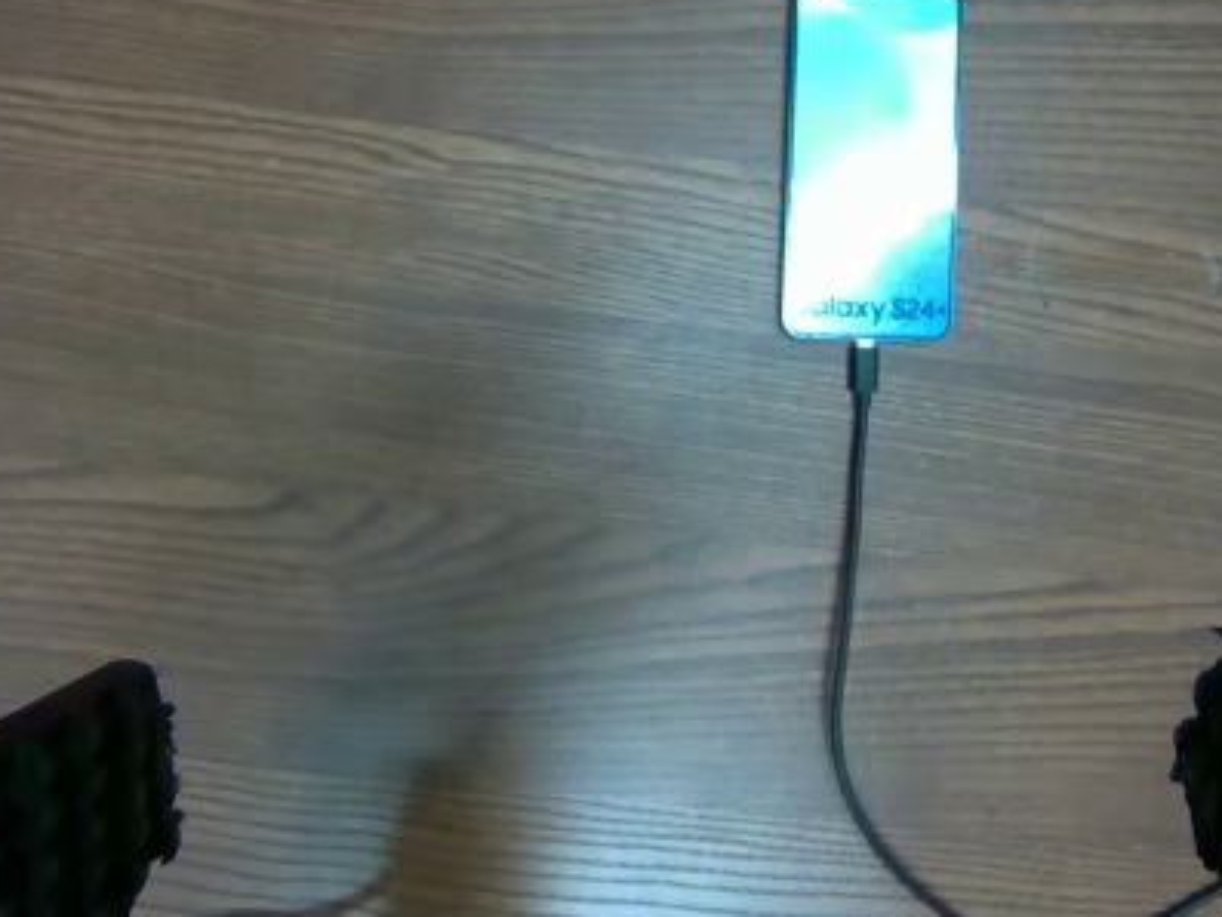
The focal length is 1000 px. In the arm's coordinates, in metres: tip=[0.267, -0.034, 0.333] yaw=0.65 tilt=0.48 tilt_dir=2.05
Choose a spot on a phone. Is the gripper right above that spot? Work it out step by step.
Phone: at (872, 66)
Where the gripper would land: (580, 454)
Gap right in the picture ≈ 0.125 m
Gap up in the picture ≈ 0.171 m
Picture right, in the arm's axes = (cos(yaw), sin(yaw)) = (cos(0.65), sin(0.65)) = (0.796, 0.605)
Picture up, in the arm's axes = (-sin(yaw), cos(yaw)) = (-0.605, 0.796)
Move = gap right × picture right + gap up × picture up = 0.125 × (0.796, 0.605) + 0.171 × (-0.605, 0.796) = (-0.004, 0.212) m
Goal = tip + move = (0.267, -0.034) + (-0.004, 0.212) = (0.263, 0.178) m
Distance to move = √((-0.004)² + 0.212²) = 0.212 m
Lined up (within 0.02 m)? 0.212 ≥ 0.02, so no
